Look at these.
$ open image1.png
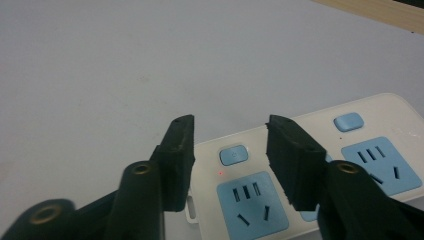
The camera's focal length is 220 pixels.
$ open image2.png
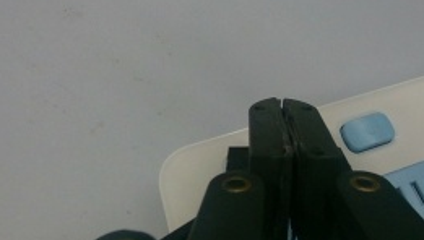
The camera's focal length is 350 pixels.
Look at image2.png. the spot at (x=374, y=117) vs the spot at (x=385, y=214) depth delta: 2.3 inches
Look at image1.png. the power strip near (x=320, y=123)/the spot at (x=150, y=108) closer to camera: The power strip near (x=320, y=123)
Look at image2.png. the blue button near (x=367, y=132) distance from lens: 4.7 inches
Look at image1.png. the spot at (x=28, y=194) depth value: 6.6 inches
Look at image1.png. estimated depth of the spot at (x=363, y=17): 10.1 inches
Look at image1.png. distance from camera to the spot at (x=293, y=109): 7.6 inches
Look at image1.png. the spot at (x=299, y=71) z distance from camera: 8.5 inches
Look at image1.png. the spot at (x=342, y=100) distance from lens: 7.7 inches
